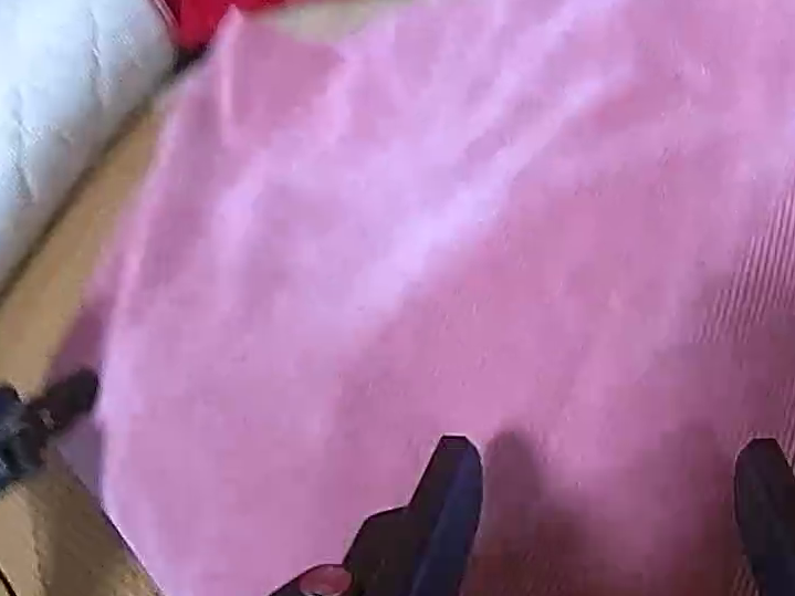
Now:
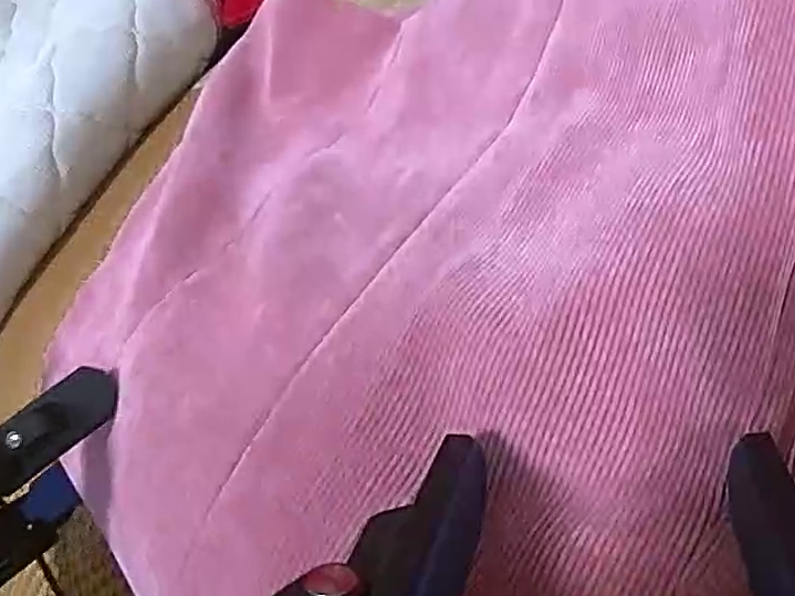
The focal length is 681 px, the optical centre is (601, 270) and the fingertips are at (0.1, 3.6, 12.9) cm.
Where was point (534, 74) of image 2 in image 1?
[463, 98]
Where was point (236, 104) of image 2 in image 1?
[202, 130]
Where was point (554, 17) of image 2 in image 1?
[476, 47]
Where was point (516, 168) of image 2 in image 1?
[454, 181]
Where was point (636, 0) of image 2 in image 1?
[546, 30]
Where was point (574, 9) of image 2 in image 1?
[493, 39]
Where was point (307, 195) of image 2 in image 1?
[271, 209]
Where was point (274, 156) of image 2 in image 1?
[239, 175]
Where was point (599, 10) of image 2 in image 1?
[515, 39]
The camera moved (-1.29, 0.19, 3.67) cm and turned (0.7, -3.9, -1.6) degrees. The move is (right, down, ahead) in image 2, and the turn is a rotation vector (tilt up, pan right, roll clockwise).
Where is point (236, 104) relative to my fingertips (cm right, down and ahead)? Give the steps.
Match in image 1: (202, 130)
Lens distortion: too large to triangulate
Depth ≈ 25.5 cm
Right of the camera ≈ -15.6 cm
Down from the camera ≈ -7.1 cm
Offset = (right, down, depth) - fingertips = (-15.6, -7.1, 25.5) - (0.1, 3.6, 12.9) = (-15.7, -10.7, 12.6) cm
If I closed now, would that point be between the fingertips? no
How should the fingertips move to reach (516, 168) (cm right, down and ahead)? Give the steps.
Match in image 1: (454, 181)
Lens distortion: too large to triangulate
Depth ≈ 18.7 cm
Right of the camera = (x - centre x) × depth / focal length = (516 - 601) × 18.7 / 681 = -2.3 cm
Down from the camera = (y - centre y) × depth / focal length = (168 - 270) × 18.7 / 681 = -2.8 cm
Offset = (right, down, depth) - fingertips = (-2.3, -2.8, 18.7) - (0.1, 3.6, 12.9) = (-2.4, -6.4, 5.8) cm
If I closed now, would that point be between the fingertips? no
